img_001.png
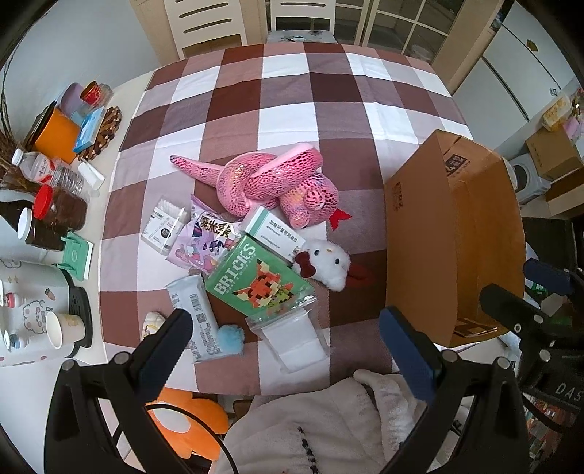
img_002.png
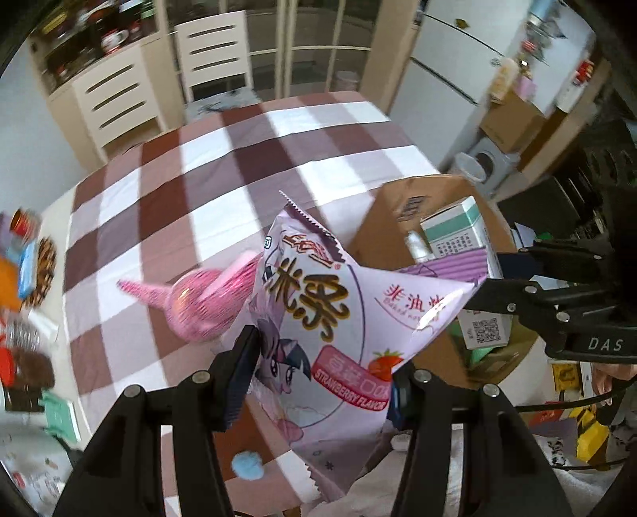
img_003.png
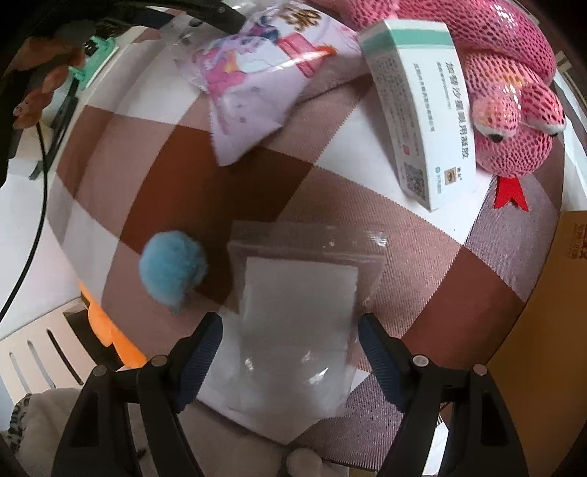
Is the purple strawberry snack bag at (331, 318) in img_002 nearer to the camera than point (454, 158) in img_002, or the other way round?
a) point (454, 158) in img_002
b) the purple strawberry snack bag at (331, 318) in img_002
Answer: b) the purple strawberry snack bag at (331, 318) in img_002
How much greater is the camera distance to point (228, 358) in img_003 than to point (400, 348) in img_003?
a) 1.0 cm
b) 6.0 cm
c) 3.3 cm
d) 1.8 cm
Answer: b) 6.0 cm
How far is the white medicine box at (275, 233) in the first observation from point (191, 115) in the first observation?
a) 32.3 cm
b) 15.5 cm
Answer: a) 32.3 cm
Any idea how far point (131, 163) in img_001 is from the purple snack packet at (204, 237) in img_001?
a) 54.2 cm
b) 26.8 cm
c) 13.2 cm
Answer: b) 26.8 cm
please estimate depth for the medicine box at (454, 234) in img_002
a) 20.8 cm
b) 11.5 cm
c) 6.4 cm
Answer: b) 11.5 cm
